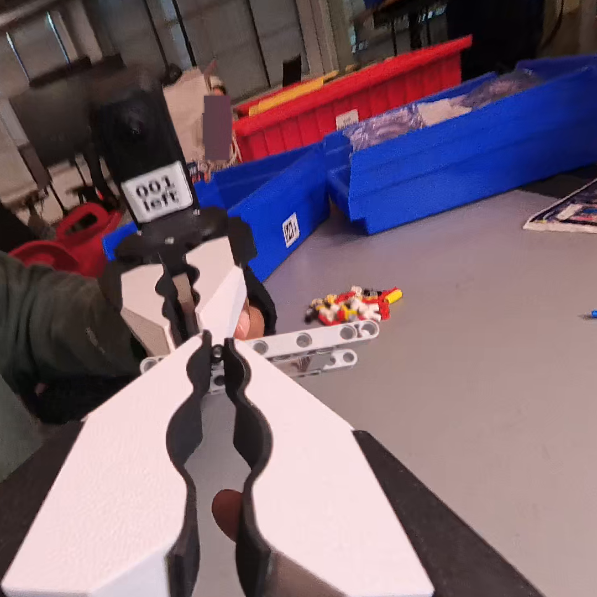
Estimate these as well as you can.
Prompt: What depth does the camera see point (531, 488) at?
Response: Approx. 9.0 in

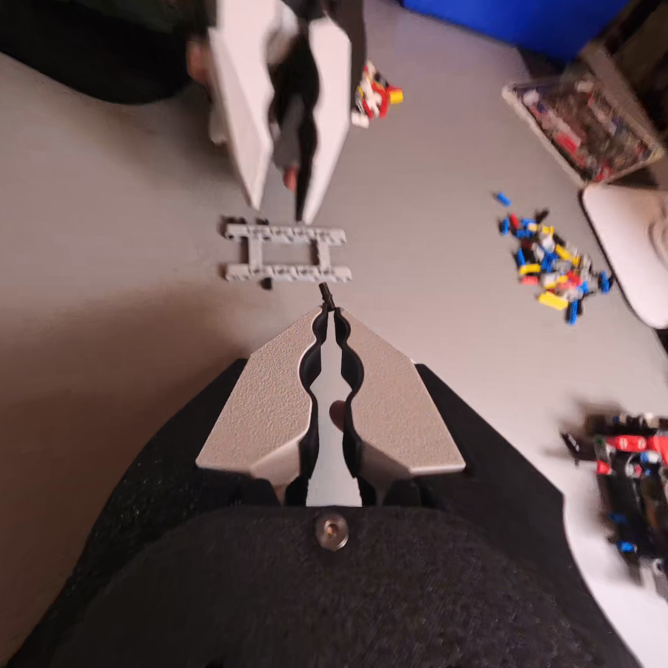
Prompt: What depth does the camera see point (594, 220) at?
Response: Approx. 11.7 in

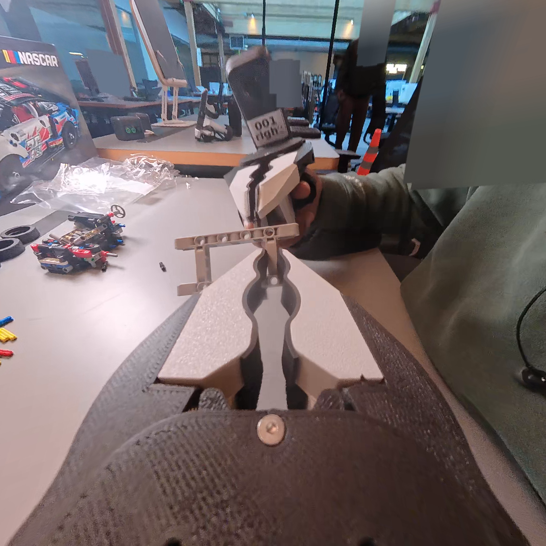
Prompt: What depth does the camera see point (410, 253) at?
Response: Approx. 16.5 in

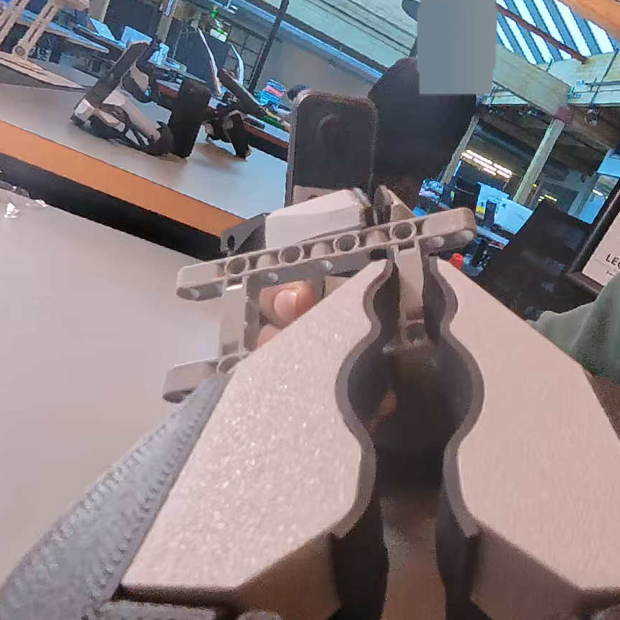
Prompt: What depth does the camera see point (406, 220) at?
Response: Approx. 6.1 in

